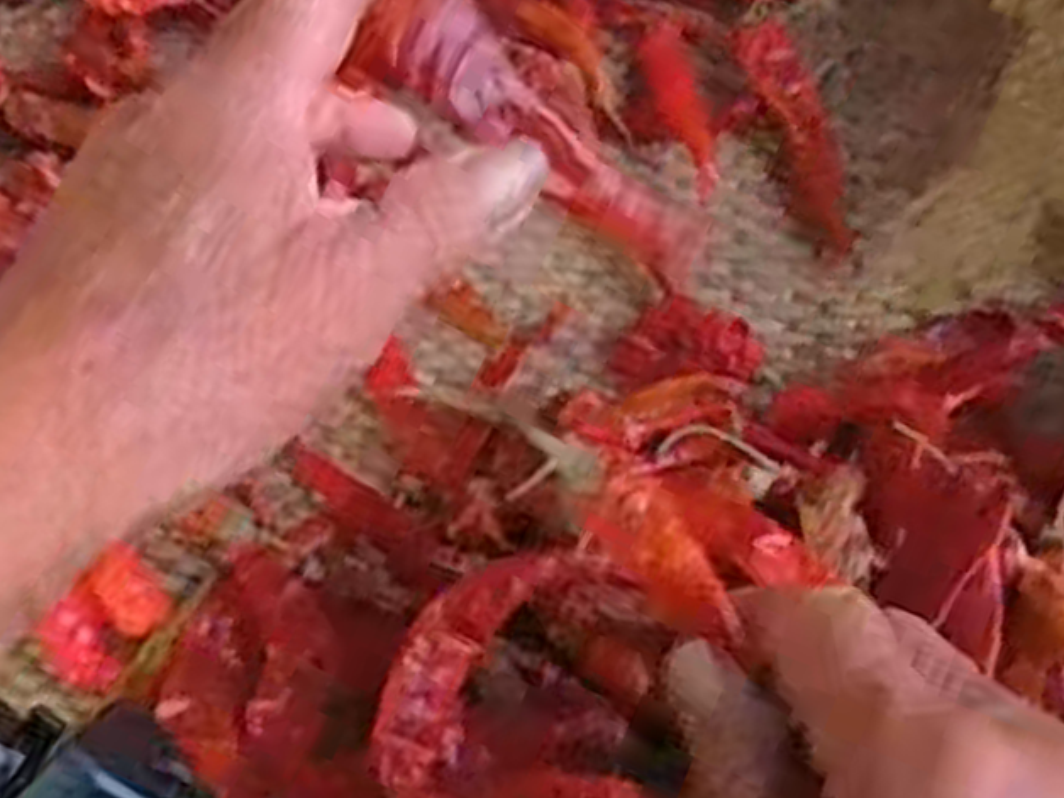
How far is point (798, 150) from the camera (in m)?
0.48
